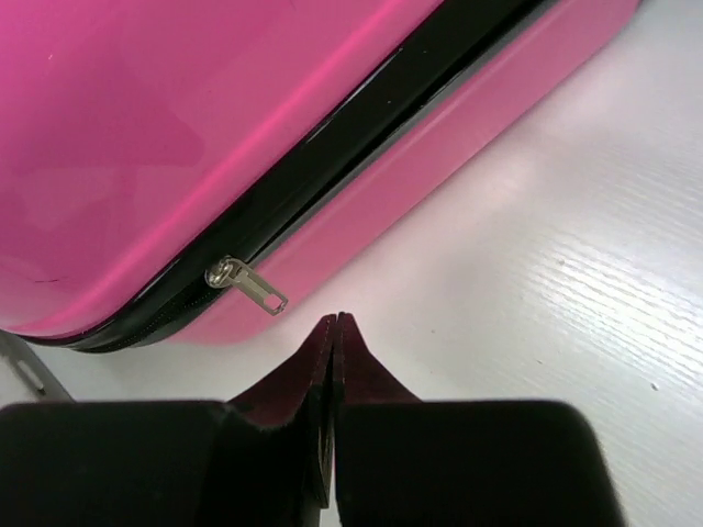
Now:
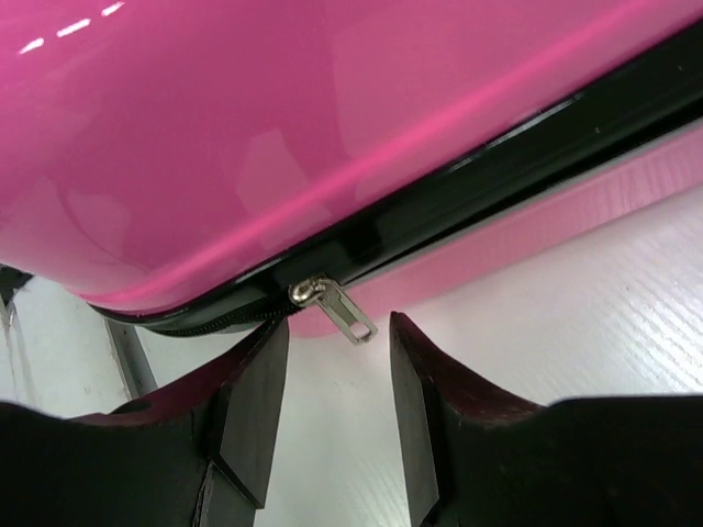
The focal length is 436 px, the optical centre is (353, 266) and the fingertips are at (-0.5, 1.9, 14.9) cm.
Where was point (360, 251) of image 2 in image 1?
[251, 228]
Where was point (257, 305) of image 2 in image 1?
[184, 294]
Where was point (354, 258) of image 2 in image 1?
[248, 235]
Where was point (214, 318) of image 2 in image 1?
[151, 316]
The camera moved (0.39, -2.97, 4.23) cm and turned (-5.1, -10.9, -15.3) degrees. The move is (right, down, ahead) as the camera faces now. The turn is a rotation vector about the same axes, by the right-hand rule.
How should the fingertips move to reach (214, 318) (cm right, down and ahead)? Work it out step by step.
Match in image 1: (151, 316)
Lens distortion: small
With the camera's turn undone = (151, 316) rotated by (5.1, 10.9, 15.3) degrees = (243, 235)
Shift in y = 235 - 318 = -83 px
Pixels from centre = 235 - 266 = -31 px
Depth = (focal length × move down - pixels from centre × move ahead) / shift = (436 × (-2.97) - (-31) × 4.23) / (-83) = (-1294.92 - (-131.13)) / (-83) = -1163.79 / (-83) = 14.0 cm
Right of the camera = (x - centre x) × depth / focal length = (214 - 353) × 14.0 / 436 = -4.5 cm
Down from the camera = (y - centre y) × depth / focal length = (318 - 266) × 14.0 / 436 = 1.7 cm
Offset = (right, down, depth) - fingertips = (-4.5, 1.7, 14.0) - (-0.5, 1.9, 14.9) = (-4.0, -0.2, -0.9) cm
If I closed now, would that point be between the fingertips? maybe
